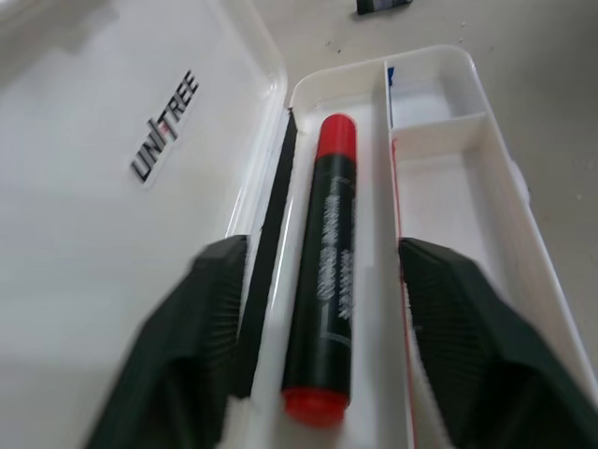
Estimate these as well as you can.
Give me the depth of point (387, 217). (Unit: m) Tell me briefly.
Roughly 0.141 metres.
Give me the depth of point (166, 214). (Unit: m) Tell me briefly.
Roughly 0.109 metres.
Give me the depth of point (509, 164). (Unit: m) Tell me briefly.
Roughly 0.132 metres.
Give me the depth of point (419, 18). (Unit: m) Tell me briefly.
Roughly 0.251 metres.
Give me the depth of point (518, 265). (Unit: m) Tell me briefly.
Roughly 0.118 metres.
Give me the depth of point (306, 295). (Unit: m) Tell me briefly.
Roughly 0.111 metres.
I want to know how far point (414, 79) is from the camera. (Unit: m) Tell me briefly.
Roughly 0.192 metres.
